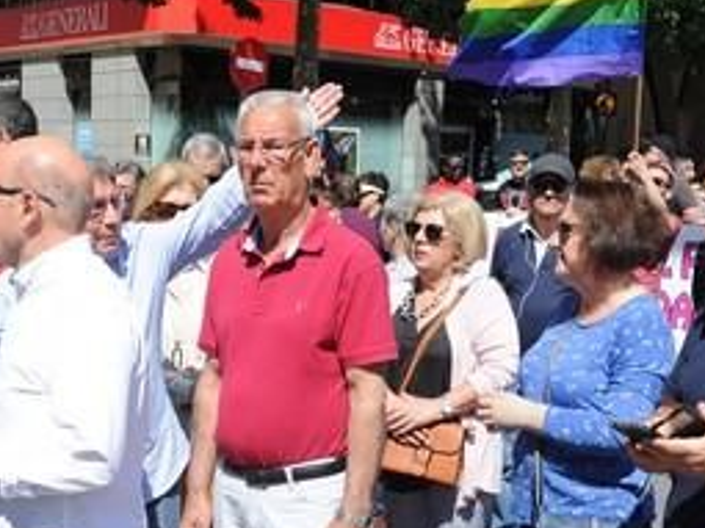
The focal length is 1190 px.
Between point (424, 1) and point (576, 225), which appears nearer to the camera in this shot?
point (576, 225)

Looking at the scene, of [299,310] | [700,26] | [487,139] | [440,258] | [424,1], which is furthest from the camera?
[487,139]

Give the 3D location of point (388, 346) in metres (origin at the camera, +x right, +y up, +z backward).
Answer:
(0.09, -0.22, -3.09)

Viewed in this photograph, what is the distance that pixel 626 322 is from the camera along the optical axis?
132 inches

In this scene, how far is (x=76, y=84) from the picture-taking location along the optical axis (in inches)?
1006

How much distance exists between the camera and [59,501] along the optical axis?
2.63 m

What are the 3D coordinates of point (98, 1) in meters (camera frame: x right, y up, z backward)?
(-5.04, 5.12, -24.05)

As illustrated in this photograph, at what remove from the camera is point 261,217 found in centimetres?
317

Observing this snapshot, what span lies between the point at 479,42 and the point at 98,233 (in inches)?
157

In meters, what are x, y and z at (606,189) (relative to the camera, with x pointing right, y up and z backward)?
(0.71, 0.20, -3.42)

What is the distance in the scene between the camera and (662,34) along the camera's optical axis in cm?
2465

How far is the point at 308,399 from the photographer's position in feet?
9.98

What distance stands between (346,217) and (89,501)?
191 inches

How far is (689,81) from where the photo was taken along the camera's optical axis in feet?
108

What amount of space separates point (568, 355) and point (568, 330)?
0.09 metres

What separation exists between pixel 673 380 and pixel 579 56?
4.28 meters

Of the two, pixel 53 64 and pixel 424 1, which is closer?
pixel 424 1

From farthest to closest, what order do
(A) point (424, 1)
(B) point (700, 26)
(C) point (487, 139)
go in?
(C) point (487, 139)
(B) point (700, 26)
(A) point (424, 1)

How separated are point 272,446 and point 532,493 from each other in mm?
1078

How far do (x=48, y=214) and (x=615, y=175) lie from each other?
1613 millimetres

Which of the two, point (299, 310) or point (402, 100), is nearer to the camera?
point (299, 310)

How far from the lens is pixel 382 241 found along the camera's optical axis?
24.4 feet

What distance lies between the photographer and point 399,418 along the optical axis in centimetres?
315
